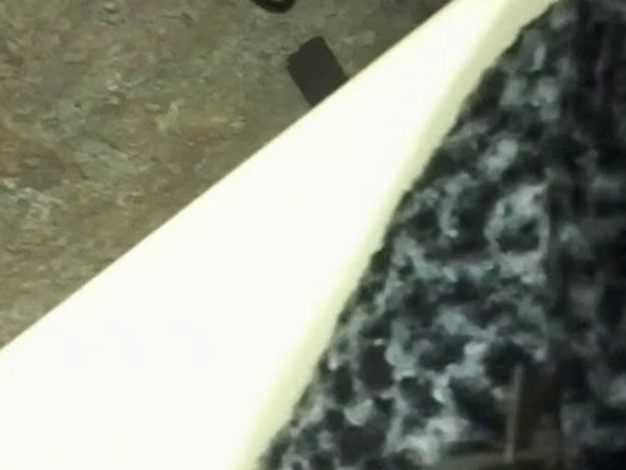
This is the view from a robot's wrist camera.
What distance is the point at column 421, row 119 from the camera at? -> ~0.240 metres
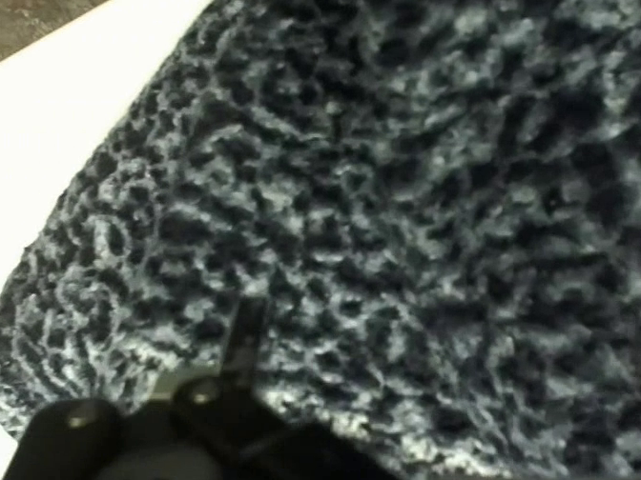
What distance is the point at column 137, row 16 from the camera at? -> ~0.313 metres
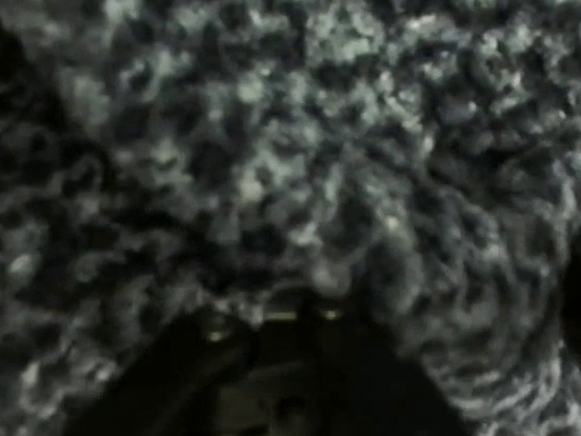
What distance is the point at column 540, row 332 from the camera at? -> ~0.152 metres
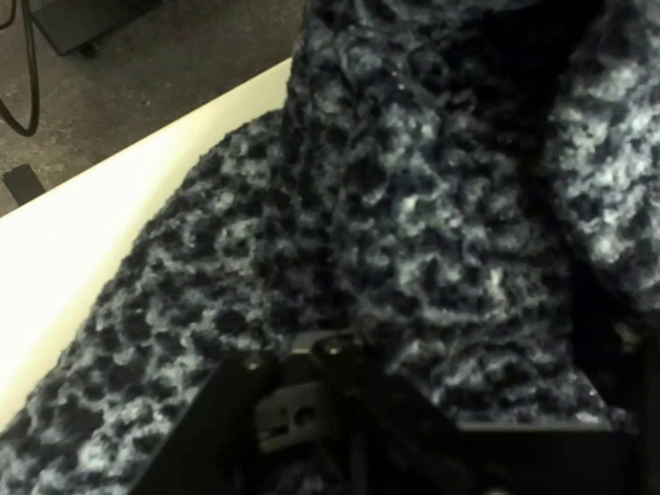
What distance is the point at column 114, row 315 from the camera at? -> ~0.166 metres
